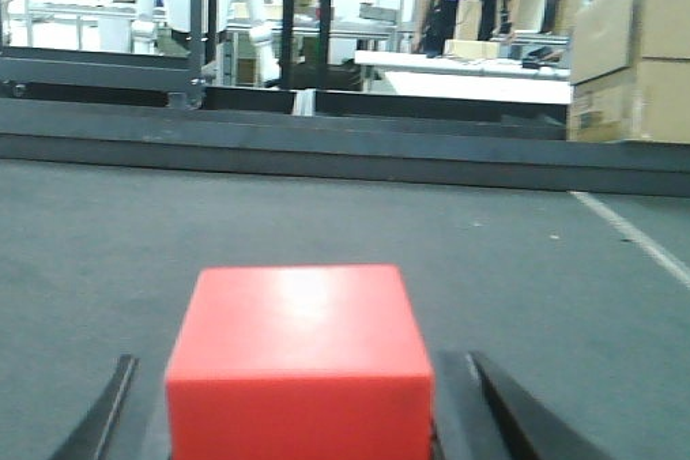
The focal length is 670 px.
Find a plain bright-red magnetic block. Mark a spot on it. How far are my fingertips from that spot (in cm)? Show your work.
Where the fingertips would meet: pixel (294, 384), depth ≈ 12.0 cm
Plain bright-red magnetic block: pixel (301, 373), depth ≈ 8.3 cm
Ahead = object depth − fingertip depth = 8.3 − 12.0 = -3.7 cm
Right of the fingertips ≈ 0.1 cm
Down from the fingertips ≈ -1.1 cm
Straight-line distance = √(ahead² + right² + down²) = √((-3.7)² + 0.1² + (-1.1)²) = 3.9 cm
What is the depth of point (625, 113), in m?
1.035
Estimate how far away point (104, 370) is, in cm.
51.8
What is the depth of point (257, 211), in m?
0.873
